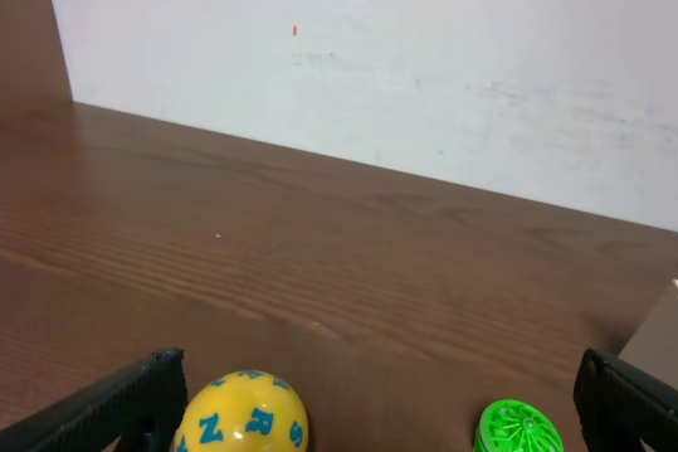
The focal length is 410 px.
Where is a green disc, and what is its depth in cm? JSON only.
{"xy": [516, 431], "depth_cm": 24.5}
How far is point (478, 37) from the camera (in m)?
0.508
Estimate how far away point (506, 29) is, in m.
0.500
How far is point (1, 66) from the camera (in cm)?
53.7
